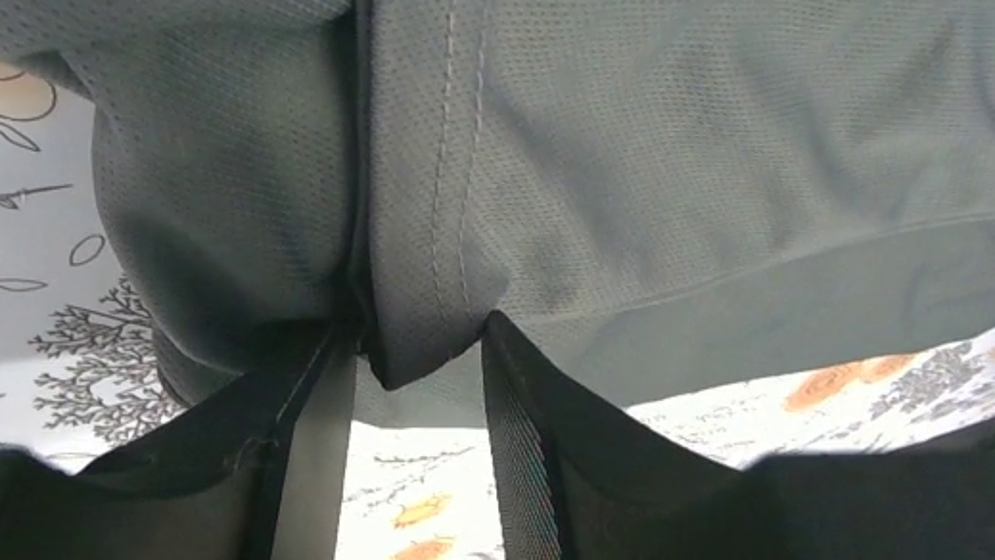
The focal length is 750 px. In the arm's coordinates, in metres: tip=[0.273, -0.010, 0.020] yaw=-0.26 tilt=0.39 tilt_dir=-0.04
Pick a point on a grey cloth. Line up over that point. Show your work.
Grey cloth: pixel (689, 98)
Spot straight below the gripper: (413, 322)
Gap right in the image ≈ 0.058 m
Gap up in the image ≈ 0.035 m
Image right, in the arm's axes = (cos(yaw), sin(yaw)) = (cos(-0.26), sin(-0.26)) = (0.966, -0.257)
Image up, in the arm's axes = (-sin(yaw), cos(yaw)) = (0.257, 0.966)
Move = gap right × image right + gap up × image up = 0.058 × (0.966, -0.257) + 0.035 × (0.257, 0.966) = (0.065, 0.019) m
Target = tip + move = (0.273, -0.010) + (0.065, 0.019) = (0.338, 0.009) m
Distance to move = √(0.065² + 0.019²) = 0.068 m
Lined up before the move (within 0.02 m)? 0.068 ≥ 0.02, so no
